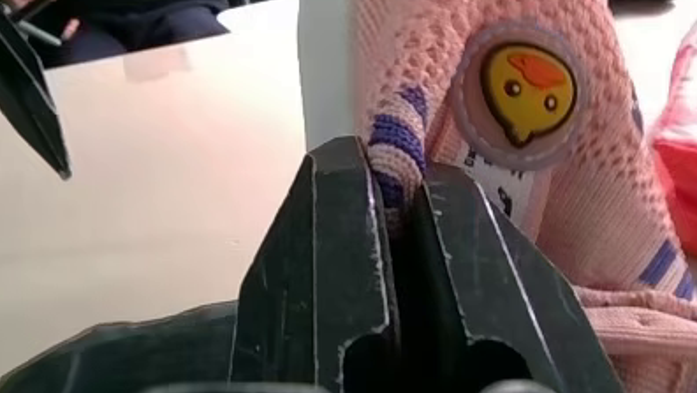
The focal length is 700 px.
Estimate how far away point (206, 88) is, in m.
0.57
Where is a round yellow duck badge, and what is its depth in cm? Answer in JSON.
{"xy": [525, 92], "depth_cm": 12.5}
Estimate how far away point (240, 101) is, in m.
0.54
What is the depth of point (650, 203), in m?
0.13
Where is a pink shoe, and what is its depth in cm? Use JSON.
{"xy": [514, 53], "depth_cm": 12.3}
